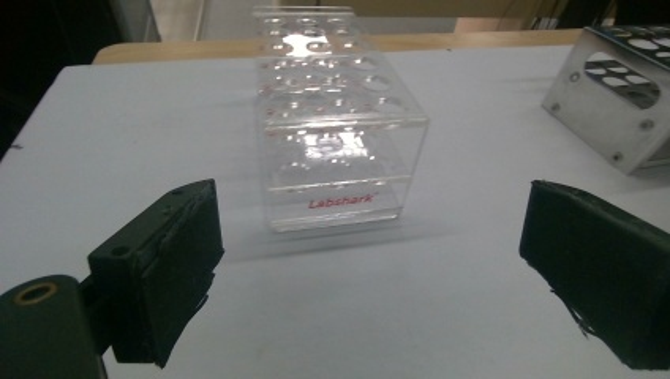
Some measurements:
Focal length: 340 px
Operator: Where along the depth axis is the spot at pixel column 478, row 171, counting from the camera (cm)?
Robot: Somewhere near 25.2 centimetres.
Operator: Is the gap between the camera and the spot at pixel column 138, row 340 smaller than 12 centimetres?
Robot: Yep
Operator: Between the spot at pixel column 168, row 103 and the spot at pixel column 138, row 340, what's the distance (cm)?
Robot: Around 26.6 centimetres, point to point.
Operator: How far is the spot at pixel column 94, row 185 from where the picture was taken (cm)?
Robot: 21.7 centimetres or so.
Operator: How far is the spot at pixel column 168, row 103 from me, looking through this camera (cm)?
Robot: That's 28.7 centimetres.
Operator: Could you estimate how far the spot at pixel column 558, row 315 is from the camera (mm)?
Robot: It's roughly 175 millimetres from the lens.
